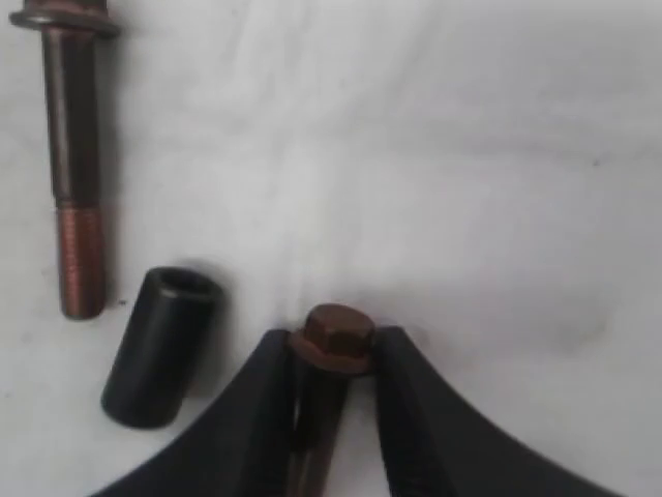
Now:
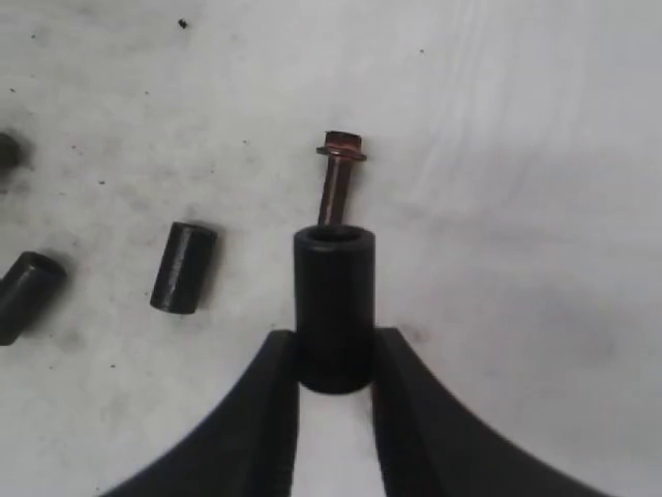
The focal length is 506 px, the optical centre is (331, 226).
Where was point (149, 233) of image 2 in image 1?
out of view
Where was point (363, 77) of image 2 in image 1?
out of view
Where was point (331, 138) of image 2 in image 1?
out of view
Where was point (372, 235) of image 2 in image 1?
moved
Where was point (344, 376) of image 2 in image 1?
moved
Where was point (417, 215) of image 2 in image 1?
[238, 126]
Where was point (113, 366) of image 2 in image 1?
out of view
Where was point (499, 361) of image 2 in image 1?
hidden
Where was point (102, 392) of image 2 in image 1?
out of view
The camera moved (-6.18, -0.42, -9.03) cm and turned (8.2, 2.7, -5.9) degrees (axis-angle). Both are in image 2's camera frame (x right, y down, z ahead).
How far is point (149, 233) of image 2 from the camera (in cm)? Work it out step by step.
In image 1: out of view, so can't triangulate
Depth by eye: about 20.8 cm
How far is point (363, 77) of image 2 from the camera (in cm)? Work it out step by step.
In image 1: out of view, so can't triangulate
Depth by eye: about 21.0 cm
